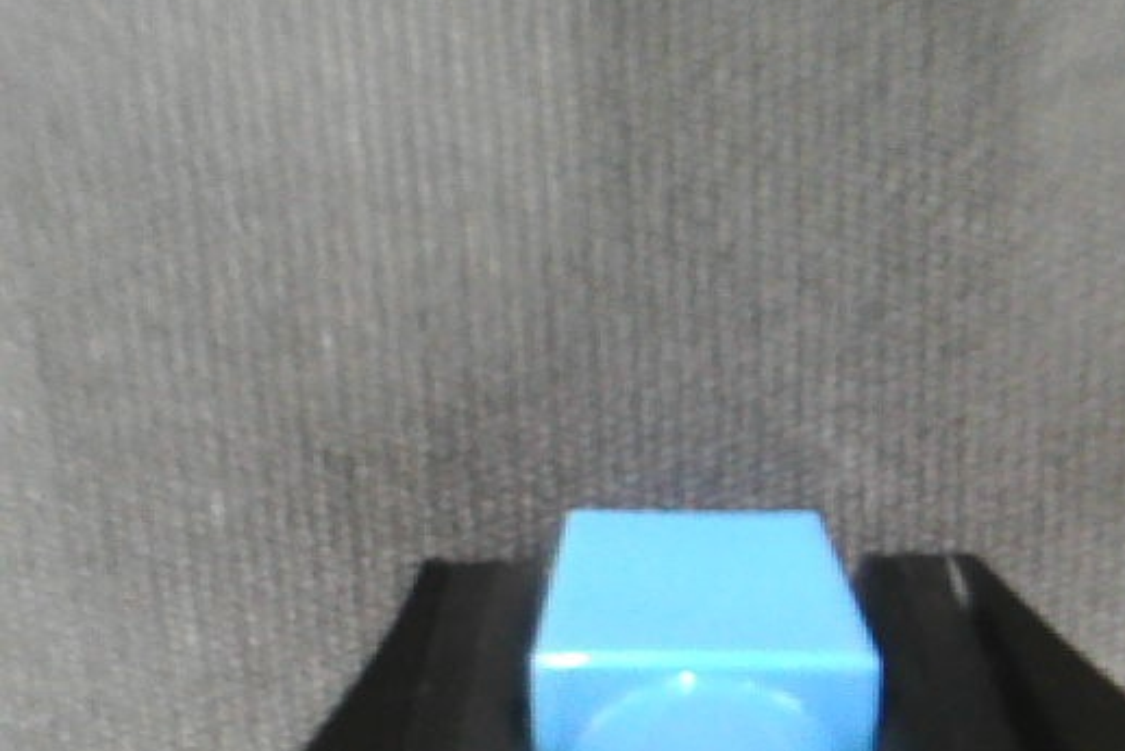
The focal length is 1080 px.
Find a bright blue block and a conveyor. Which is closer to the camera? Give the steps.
Bright blue block: pixel (697, 697), depth ≈ 8.6 cm
Conveyor: pixel (697, 188), depth ≈ 13.9 cm
Depths: 8.6 < 13.9
Answer: bright blue block
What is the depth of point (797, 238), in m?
0.14
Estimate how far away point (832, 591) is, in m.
0.10
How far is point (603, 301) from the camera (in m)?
0.14
